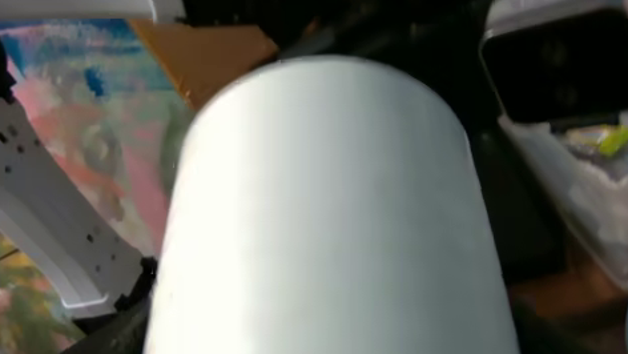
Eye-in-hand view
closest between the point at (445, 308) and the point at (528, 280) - the point at (445, 308)
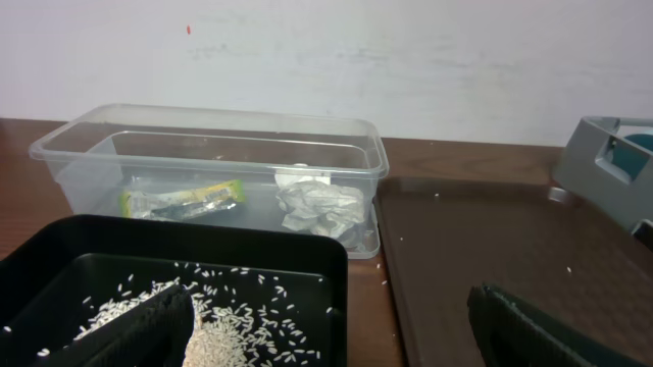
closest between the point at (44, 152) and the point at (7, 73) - the point at (44, 152)
